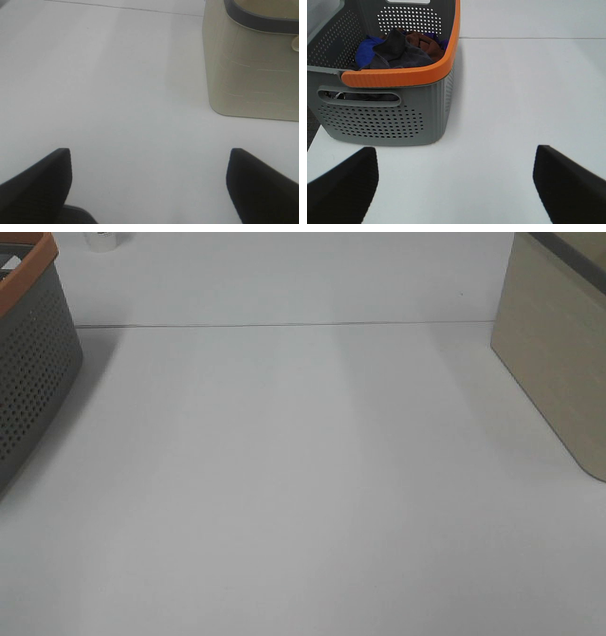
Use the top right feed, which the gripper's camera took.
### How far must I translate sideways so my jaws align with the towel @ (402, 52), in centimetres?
left 11.1

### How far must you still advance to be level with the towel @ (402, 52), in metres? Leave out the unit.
0.413

